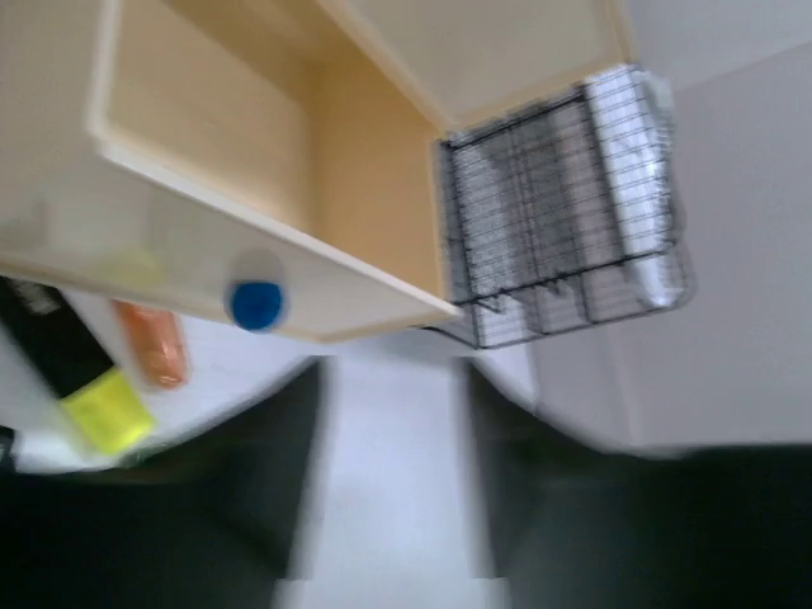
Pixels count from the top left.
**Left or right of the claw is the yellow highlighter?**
left

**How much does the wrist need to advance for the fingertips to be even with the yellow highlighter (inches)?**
1.6 inches

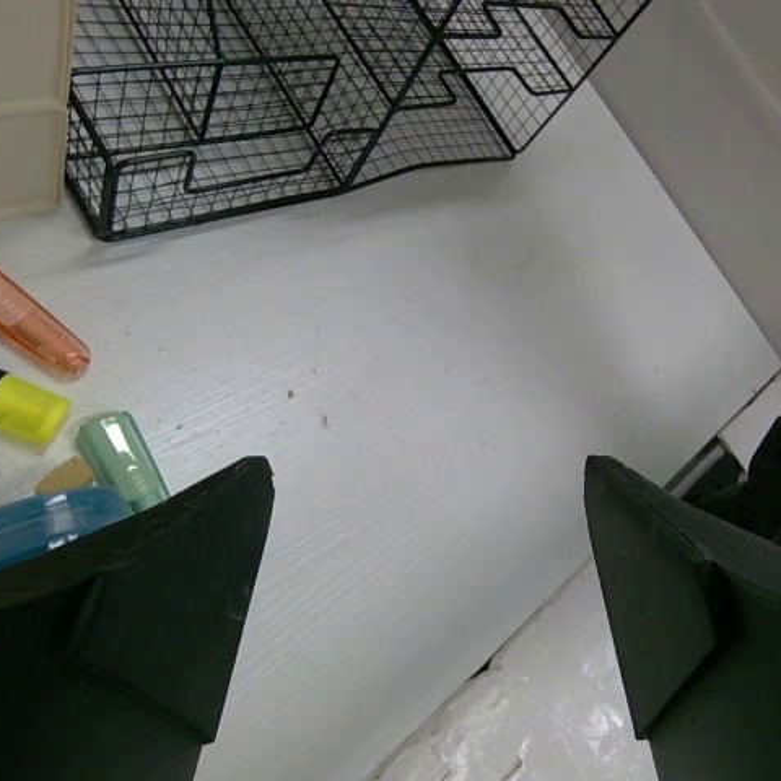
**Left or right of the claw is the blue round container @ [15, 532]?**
left

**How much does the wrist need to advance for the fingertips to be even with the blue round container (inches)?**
1.4 inches

